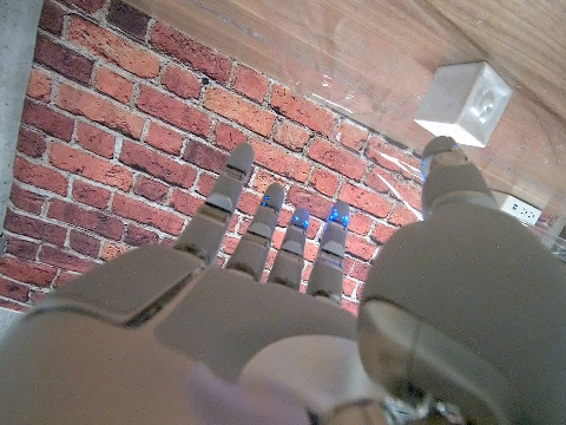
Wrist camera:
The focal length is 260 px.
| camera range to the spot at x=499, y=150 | 41 centimetres |
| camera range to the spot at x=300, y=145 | 73 centimetres |
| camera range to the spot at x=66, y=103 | 69 centimetres |
